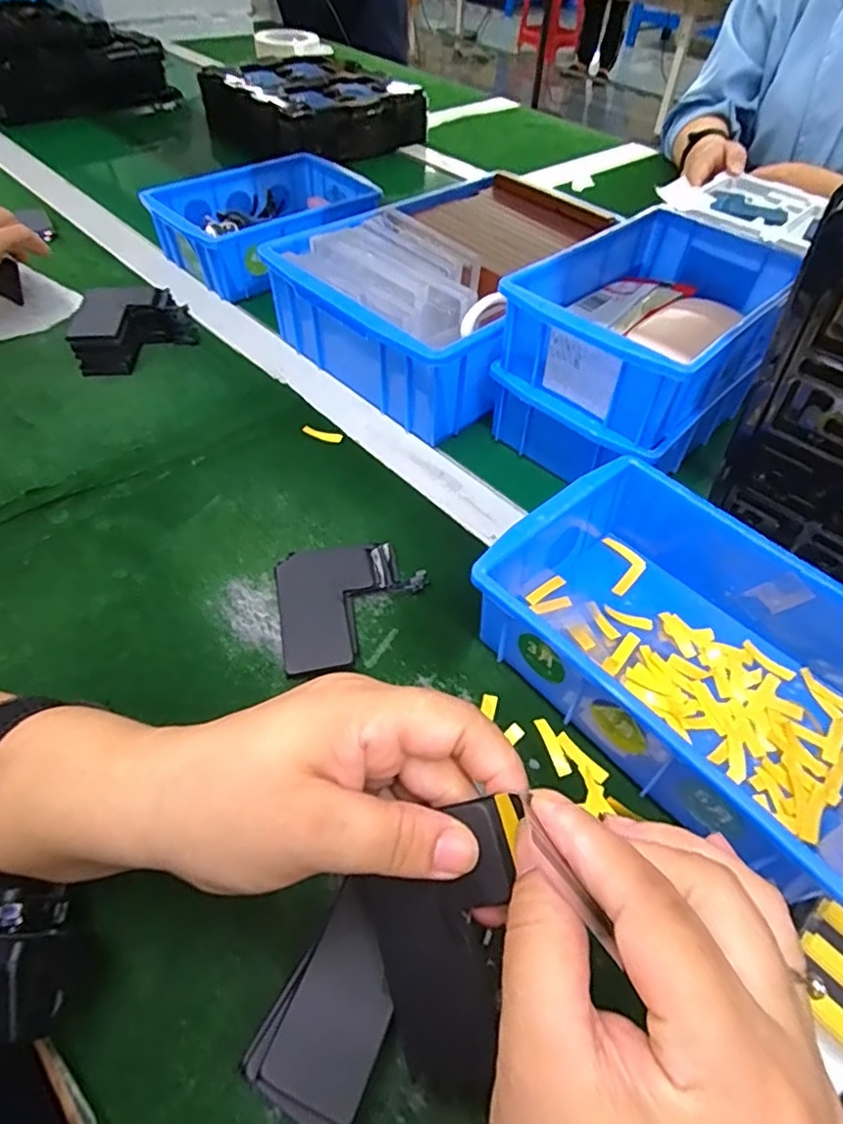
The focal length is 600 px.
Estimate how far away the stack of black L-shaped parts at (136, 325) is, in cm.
49.8
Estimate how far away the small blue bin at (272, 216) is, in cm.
61.9
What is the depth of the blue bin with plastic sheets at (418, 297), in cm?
51.4
